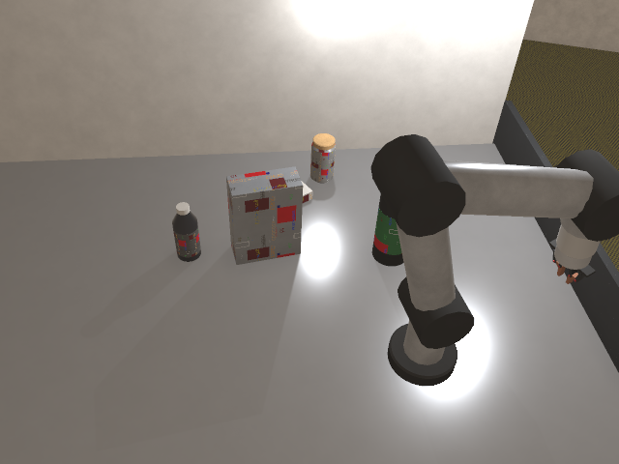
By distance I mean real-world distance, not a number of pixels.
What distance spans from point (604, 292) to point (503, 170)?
0.551 meters

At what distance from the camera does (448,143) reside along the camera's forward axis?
6.407ft

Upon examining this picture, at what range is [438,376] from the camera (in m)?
1.265

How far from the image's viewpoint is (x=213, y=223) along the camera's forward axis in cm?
161.1

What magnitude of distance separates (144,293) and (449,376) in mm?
699

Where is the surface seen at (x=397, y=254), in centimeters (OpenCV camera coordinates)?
(20.9, 5.4, 149.7)

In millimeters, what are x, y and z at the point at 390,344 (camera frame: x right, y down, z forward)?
(170, 237, 1316)

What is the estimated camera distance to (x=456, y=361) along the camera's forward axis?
1.293 meters

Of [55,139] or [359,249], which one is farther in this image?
[55,139]

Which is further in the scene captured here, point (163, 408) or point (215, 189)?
point (215, 189)

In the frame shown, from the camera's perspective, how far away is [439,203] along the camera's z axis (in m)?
0.927

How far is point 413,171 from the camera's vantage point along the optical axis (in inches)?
36.18

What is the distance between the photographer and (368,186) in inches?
68.58

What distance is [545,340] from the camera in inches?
54.29

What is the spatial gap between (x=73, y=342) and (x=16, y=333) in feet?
0.417

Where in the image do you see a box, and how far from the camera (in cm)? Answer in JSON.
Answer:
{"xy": [265, 215], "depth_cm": 142.2}

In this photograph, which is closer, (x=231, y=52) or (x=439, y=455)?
(x=439, y=455)

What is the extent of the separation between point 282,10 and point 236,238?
60.6 cm
